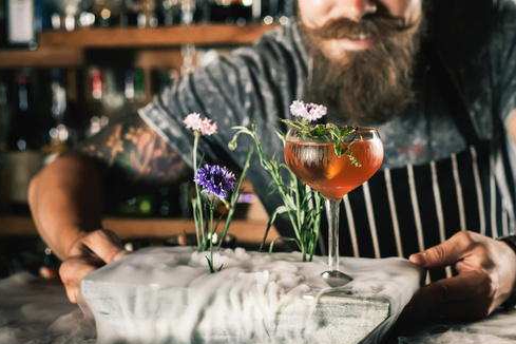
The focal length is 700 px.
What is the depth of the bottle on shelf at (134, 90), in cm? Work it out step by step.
Endpoints: (131, 68), (135, 111)
True size ≈ 16.9 cm
Size in the image = sqrt((135 - 131)^2 + (111 - 68)^2) = 43 px
Depth = focal length * true size / size in the image = 700 * 16.9 / 43 = 275.1 cm
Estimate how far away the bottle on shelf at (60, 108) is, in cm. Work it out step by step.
Endpoints: (62, 70), (51, 158)
True size ≈ 37.2 cm
Size in the image = sqrt((62 - 51)^2 + (158 - 70)^2) = 89 px
Depth = focal length * true size / size in the image = 700 * 37.2 / 89 = 292.6 cm
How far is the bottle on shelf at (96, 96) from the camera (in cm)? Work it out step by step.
Endpoints: (98, 66), (95, 134)
True size ≈ 28.1 cm
Size in the image = sqrt((98 - 95)^2 + (134 - 66)^2) = 68 px
Depth = focal length * true size / size in the image = 700 * 28.1 / 68 = 289.3 cm
